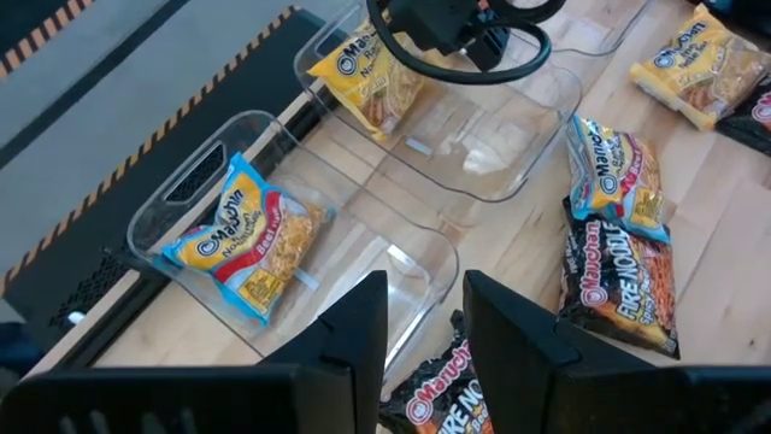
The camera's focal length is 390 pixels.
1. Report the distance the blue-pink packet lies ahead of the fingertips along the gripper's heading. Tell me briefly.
Something like 24.6 centimeters.
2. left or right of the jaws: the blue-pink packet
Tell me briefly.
Left, I think.
